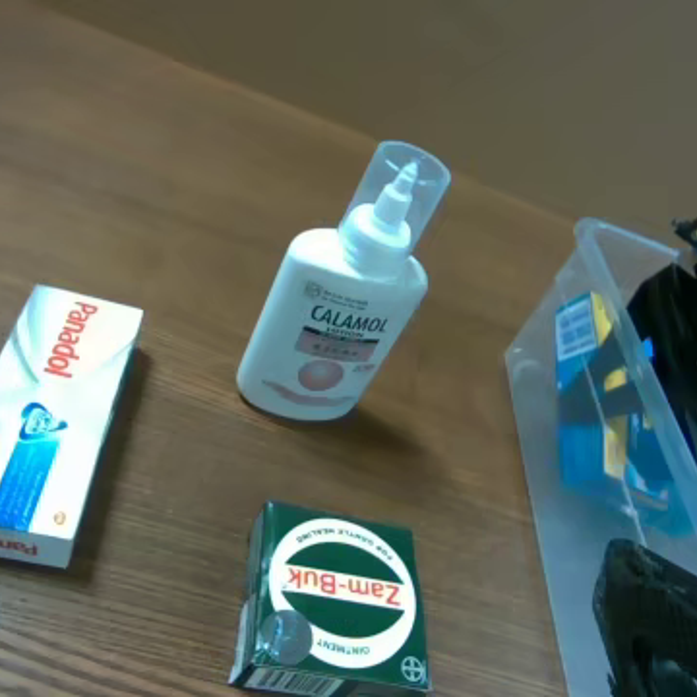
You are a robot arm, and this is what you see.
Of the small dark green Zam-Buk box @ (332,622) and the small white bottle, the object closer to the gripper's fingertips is the small dark green Zam-Buk box.
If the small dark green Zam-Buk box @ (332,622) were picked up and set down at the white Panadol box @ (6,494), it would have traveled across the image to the left.
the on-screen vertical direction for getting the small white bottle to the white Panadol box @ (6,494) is down
